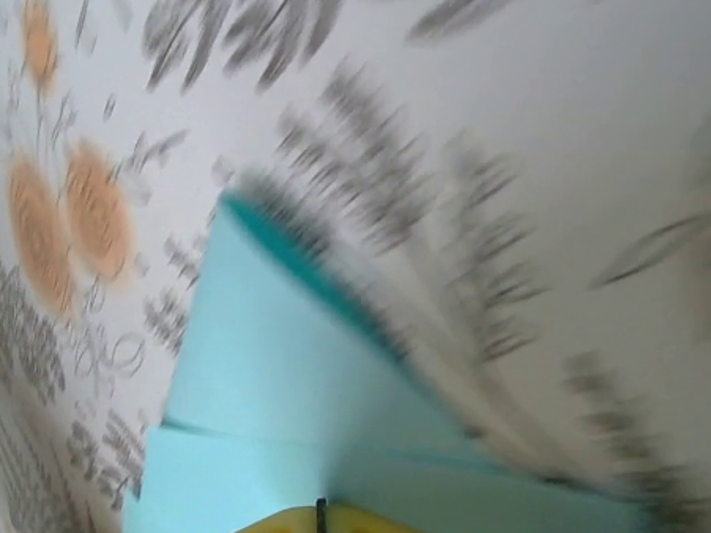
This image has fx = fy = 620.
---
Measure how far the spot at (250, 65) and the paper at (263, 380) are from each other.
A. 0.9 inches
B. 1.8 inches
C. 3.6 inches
B

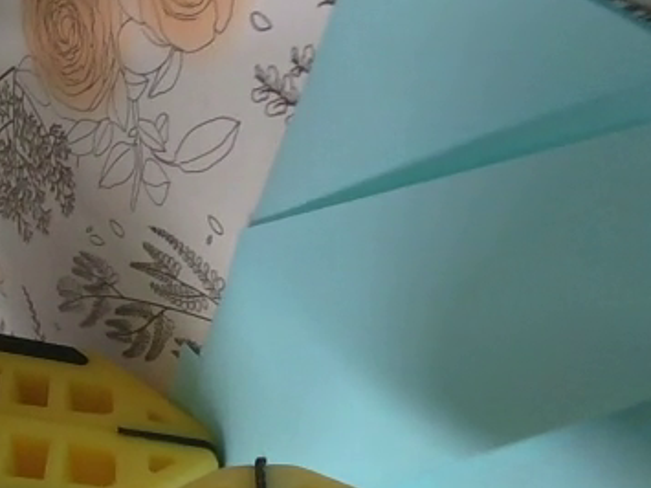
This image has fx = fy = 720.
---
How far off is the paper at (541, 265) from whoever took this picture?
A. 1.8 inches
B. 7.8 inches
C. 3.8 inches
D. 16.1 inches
C

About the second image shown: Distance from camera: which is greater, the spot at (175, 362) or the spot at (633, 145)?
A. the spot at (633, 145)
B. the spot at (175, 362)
B

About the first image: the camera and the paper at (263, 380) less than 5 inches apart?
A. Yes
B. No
A

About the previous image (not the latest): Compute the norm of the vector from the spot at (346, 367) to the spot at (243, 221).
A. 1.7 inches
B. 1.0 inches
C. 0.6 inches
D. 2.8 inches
B

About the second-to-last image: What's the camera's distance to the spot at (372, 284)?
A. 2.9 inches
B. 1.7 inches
A

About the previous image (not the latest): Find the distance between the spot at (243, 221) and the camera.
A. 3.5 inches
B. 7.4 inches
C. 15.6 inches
A

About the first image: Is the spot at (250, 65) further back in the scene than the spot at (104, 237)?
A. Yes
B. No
B

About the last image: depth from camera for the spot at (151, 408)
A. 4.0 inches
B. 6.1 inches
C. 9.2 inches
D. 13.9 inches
B

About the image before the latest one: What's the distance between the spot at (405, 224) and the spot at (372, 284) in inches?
0.4 inches

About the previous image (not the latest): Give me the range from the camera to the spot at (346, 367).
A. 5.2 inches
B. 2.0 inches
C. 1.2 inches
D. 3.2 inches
D

